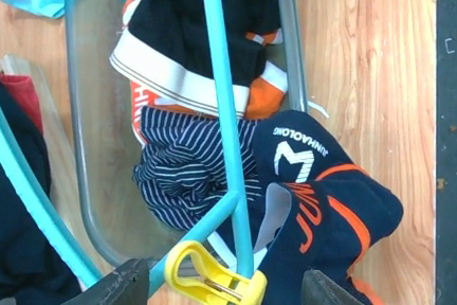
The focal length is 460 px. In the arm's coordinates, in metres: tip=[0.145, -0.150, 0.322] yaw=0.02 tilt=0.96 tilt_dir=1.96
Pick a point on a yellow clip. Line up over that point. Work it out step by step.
Yellow clip: at (214, 281)
Where the gripper would land: (247, 268)
Offset right in the image ≈ -0.008 m
Offset up in the image ≈ -0.004 m
Image right, in the arm's axes = (cos(yaw), sin(yaw)) = (cos(0.02), sin(0.02)) = (1.000, 0.020)
Image up, in the arm's axes = (-sin(yaw), cos(yaw)) = (-0.020, 1.000)
Move = offset right × image right + offset up × image up = -0.008 × (1.000, 0.020) + (-0.004) × (-0.020, 1.000) = (-0.008, -0.004) m
New position = tip + move = (0.145, -0.150) + (-0.008, -0.004) = (0.137, -0.154) m
Distance to move = √((-0.008)² + (-0.004)²) = 0.009 m
Lined up to begin with (within 0.02 m)? 0.009 < 0.02, so yes
